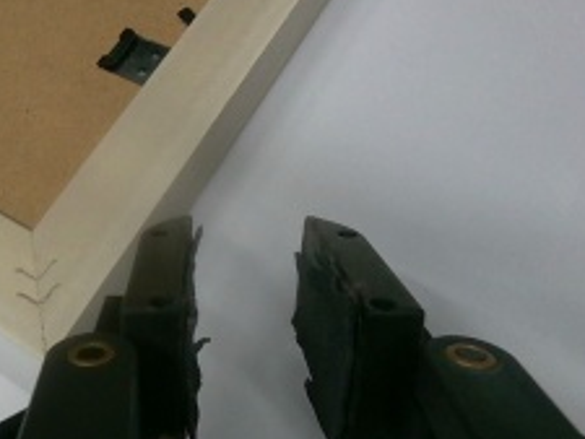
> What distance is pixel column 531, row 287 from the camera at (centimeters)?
About 14.1 centimeters.
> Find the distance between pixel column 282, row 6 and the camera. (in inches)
About 6.2 inches.
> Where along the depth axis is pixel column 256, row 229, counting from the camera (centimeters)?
About 14.6 centimeters.
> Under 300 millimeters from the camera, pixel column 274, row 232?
Yep.
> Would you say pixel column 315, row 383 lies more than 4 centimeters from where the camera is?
Yep.
